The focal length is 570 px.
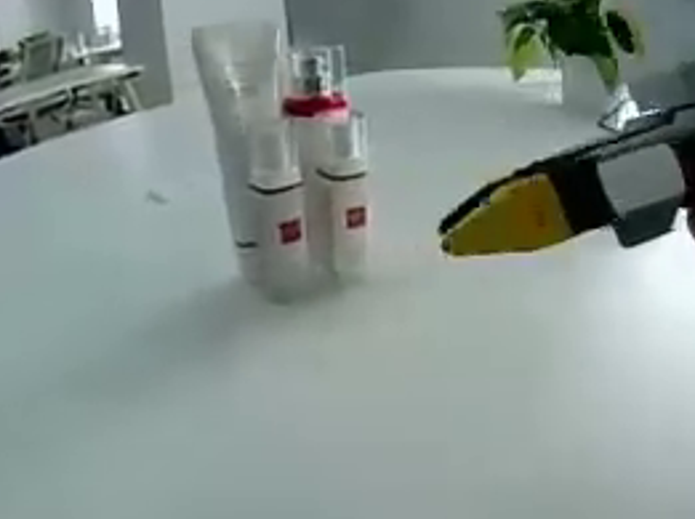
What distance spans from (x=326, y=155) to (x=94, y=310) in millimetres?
197

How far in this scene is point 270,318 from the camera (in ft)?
1.187

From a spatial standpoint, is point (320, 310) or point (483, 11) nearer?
point (320, 310)

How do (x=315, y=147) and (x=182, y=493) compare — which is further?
(x=315, y=147)

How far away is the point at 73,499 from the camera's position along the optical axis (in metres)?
0.225

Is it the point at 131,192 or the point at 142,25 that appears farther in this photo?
the point at 142,25

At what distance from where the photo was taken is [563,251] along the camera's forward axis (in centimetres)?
45.9

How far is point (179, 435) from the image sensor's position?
0.868 ft

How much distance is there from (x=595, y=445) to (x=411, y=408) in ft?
0.324

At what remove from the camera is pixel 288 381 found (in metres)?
0.303

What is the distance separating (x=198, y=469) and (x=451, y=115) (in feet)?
2.640

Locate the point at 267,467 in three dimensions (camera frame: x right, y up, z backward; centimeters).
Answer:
(-3.7, -9.5, -24.6)

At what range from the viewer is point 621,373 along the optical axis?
1.021 ft

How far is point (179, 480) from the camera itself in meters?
0.237

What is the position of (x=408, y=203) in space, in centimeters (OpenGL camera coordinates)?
(5.8, 5.5, -54.2)

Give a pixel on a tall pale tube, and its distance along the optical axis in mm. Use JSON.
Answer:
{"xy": [232, 81], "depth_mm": 347}

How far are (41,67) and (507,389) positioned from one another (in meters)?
4.277

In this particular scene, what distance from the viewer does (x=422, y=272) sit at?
0.415 meters
